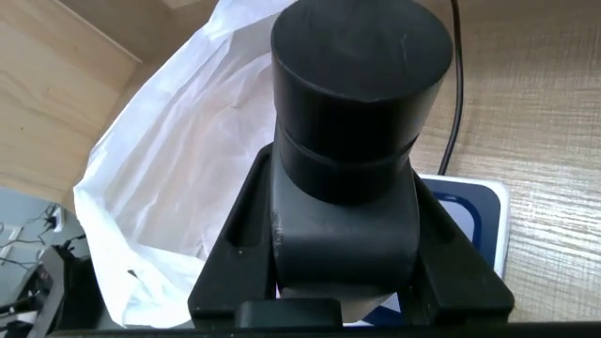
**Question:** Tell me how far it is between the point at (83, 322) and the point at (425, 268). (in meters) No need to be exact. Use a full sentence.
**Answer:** The Euclidean distance from the point at (83, 322) to the point at (425, 268) measures 1.83 m.

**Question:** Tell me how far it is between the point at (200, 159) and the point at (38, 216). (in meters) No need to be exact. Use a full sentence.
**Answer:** The Euclidean distance from the point at (200, 159) to the point at (38, 216) measures 2.51 m.

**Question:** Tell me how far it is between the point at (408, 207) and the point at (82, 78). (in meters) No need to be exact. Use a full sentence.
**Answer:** The Euclidean distance from the point at (408, 207) to the point at (82, 78) measures 0.70 m.

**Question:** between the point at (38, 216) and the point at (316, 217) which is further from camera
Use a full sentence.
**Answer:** Measured from the camera, the farther of the point at (38, 216) and the point at (316, 217) is the point at (38, 216).

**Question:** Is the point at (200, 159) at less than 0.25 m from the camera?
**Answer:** No.

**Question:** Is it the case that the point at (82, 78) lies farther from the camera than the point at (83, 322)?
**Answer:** No.

